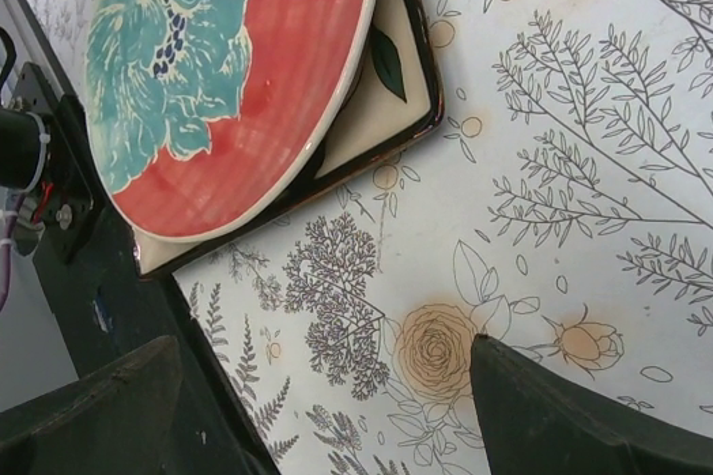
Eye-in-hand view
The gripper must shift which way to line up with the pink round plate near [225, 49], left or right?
Left

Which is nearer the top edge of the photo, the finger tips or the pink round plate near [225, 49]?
The pink round plate near [225, 49]

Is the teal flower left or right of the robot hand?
Left

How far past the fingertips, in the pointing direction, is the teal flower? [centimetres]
21.6 cm

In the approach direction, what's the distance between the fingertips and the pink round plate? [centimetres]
18.1 cm

